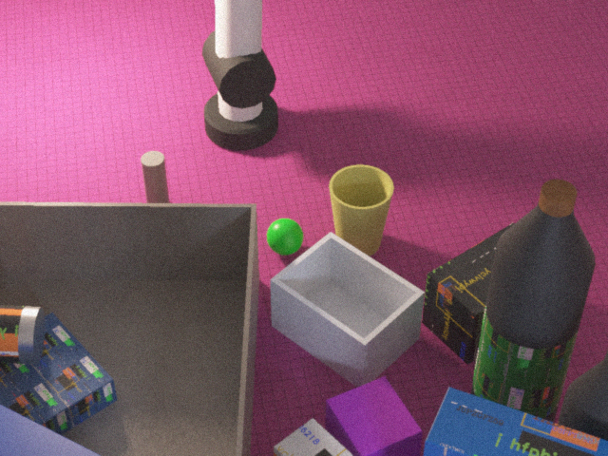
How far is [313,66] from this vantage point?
1.60 metres

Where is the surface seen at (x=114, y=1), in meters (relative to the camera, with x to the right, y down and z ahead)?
(-0.282, -0.338, 1.710)

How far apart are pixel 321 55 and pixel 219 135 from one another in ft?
0.79

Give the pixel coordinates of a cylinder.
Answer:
(155,178)

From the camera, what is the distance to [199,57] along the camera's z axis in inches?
63.46

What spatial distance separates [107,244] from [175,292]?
9.4 cm

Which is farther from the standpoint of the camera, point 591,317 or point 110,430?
point 591,317

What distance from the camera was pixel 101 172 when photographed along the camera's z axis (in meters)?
1.44

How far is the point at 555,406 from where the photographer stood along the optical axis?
1131 millimetres

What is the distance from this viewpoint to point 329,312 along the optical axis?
1276mm

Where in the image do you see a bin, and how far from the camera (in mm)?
(351,303), 1285 mm

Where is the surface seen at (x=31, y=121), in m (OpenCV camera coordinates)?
(-0.359, -0.141, 1.514)

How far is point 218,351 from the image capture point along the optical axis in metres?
1.24

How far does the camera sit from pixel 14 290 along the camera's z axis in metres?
1.30

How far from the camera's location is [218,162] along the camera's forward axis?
1.46 m

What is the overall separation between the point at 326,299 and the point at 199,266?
0.483 ft

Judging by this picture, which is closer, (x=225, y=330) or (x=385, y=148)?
(x=225, y=330)

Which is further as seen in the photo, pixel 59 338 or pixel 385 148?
pixel 385 148

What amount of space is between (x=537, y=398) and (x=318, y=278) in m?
0.30
